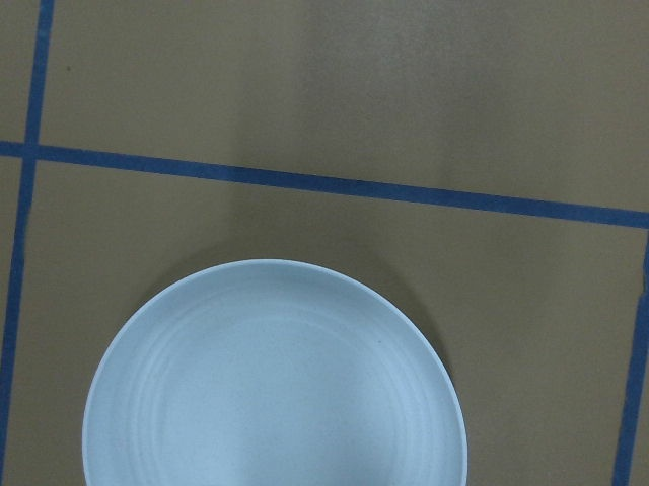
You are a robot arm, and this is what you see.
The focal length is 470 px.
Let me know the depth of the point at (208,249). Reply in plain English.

That's 30.4 centimetres.

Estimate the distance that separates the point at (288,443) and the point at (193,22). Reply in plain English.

Estimated: 27.6 centimetres.

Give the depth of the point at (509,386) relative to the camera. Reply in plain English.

Roughly 29.3 centimetres from the viewpoint.

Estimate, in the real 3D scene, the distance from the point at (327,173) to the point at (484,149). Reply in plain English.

9.8 centimetres

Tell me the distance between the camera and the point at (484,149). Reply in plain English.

About 28.9 centimetres.

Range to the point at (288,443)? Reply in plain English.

It's roughly 29.9 centimetres from the lens.

